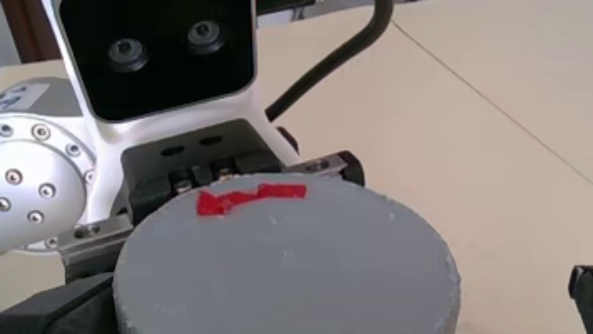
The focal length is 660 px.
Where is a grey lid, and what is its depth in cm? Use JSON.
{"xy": [278, 316], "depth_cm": 8.1}
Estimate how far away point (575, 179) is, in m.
0.425
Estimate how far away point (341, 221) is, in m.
0.097
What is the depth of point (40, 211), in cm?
23.3
